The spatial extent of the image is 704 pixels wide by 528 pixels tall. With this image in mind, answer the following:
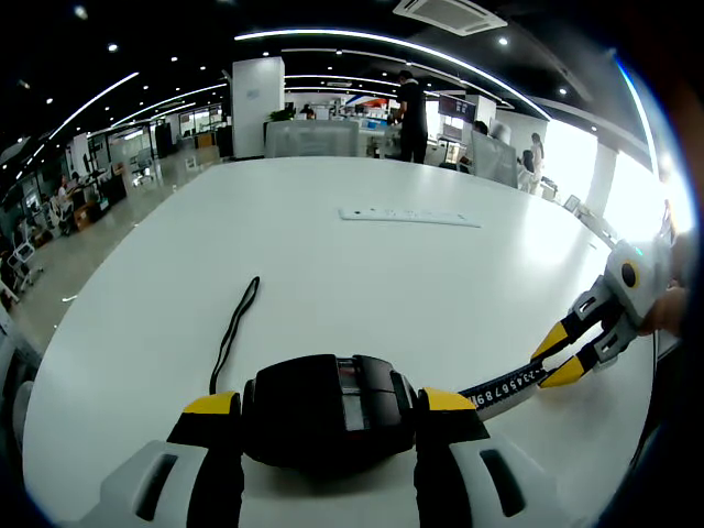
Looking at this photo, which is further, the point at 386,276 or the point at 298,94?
the point at 298,94

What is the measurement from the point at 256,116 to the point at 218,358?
542.5 centimetres

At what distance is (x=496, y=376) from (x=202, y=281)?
0.32 meters

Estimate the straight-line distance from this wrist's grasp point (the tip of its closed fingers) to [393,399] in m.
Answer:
0.04

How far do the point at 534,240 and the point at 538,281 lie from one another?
0.653 ft

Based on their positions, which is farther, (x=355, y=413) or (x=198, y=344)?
(x=198, y=344)

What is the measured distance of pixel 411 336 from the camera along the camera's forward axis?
20.0 cm

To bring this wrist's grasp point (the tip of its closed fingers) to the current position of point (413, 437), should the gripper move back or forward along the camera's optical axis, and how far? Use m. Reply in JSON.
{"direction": "back", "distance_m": 0.034}

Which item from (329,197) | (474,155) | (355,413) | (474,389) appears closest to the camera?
(355,413)

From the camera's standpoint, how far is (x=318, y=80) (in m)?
4.69

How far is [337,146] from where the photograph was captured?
1.01 m

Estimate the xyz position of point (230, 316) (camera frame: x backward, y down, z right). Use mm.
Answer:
(-205, 36, -106)

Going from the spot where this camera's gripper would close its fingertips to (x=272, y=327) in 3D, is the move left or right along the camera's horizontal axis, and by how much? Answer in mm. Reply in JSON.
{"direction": "left", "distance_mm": 65}

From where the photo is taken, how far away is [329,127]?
0.97 meters

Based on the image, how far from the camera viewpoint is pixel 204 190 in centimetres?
49.6

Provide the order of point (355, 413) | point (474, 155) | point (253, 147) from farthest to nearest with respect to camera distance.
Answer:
1. point (253, 147)
2. point (474, 155)
3. point (355, 413)

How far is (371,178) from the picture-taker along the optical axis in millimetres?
582

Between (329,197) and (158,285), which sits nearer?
(158,285)

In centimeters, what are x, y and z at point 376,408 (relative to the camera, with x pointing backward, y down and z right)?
(-7.6, 4.7, 1.3)

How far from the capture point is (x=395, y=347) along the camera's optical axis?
19.1cm

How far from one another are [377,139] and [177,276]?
3.99 meters

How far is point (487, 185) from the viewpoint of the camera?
0.77 meters

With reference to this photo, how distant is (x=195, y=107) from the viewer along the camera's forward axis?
382.0 centimetres

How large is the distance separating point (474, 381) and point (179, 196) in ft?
2.26

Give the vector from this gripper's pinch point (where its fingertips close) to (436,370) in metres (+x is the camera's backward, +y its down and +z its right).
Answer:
(-0.057, 0.017, 0.076)

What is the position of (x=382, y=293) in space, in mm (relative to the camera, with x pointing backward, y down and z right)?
(-242, 15, 43)

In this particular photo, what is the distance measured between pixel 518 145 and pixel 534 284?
593.7 centimetres
